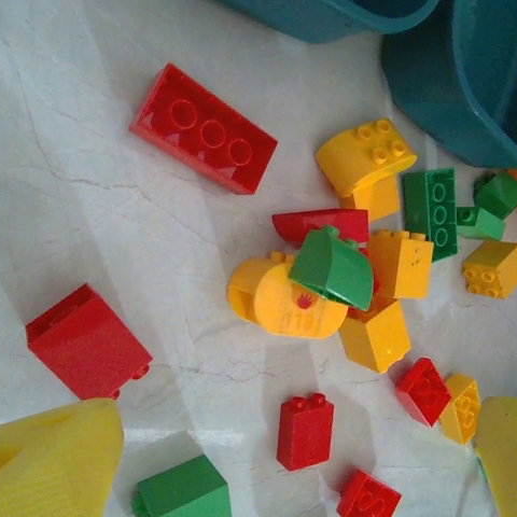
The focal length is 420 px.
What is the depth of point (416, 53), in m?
0.243
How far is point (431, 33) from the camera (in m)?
0.231
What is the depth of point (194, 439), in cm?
23.6
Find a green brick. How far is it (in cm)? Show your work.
Position in the image: (190, 489)
Endpoints: (138, 486), (226, 486)
Span in pixels = 226 - 138 = 88 px
True span ~ 4.6 cm
Depth = focal length * true span / span in pixels = 420 * 4.6 / 88 = 22.0 cm
